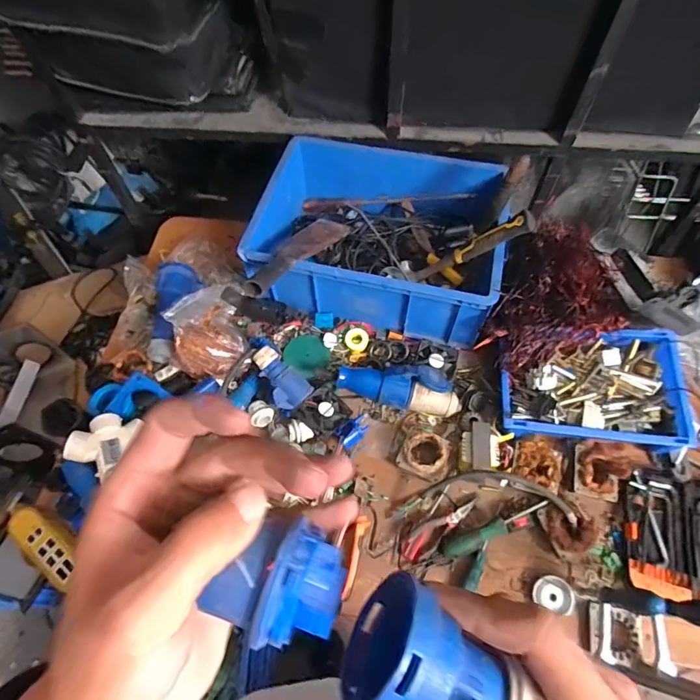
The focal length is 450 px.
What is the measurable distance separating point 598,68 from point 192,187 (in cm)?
141.1

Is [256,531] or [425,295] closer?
[256,531]

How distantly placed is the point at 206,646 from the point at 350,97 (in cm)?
101.8

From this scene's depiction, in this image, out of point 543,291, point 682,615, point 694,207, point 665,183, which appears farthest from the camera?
point 665,183

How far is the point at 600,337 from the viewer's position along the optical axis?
0.821 m

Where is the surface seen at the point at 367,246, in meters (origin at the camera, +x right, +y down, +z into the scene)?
(0.039, -0.228, 0.981)

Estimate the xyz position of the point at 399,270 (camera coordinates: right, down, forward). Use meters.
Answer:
(0.105, -0.169, 0.954)

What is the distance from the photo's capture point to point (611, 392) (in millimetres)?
789

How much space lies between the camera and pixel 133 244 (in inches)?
62.61

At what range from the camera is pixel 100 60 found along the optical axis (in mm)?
831

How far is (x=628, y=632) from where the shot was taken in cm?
69.9

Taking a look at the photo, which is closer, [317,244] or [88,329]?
[317,244]

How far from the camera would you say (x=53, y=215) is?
1493 mm

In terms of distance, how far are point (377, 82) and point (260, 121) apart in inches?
11.83

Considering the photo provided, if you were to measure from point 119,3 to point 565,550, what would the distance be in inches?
46.60

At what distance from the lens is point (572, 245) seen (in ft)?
2.614

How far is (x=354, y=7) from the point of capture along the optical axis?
0.801 metres

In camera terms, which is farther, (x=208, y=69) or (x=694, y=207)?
(x=694, y=207)

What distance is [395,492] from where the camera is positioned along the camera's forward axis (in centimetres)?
79.7

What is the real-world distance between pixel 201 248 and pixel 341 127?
1.411 ft

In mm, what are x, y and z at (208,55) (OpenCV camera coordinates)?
(-280, -582, 883)

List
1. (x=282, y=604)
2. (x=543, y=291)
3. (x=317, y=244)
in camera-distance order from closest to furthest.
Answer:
(x=282, y=604) < (x=543, y=291) < (x=317, y=244)

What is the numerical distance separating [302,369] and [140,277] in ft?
1.485
